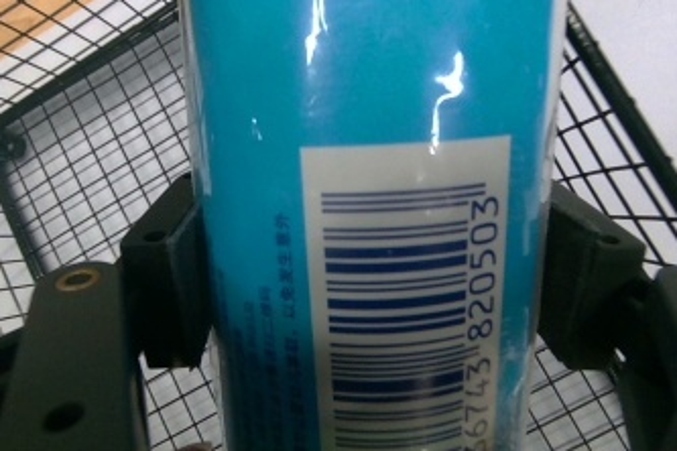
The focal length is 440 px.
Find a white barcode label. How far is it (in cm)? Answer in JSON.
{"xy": [405, 299], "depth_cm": 6.3}
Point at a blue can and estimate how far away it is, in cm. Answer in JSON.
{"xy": [371, 124], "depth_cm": 5.9}
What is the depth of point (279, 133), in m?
0.061
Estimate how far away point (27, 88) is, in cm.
20.9
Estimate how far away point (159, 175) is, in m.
0.205
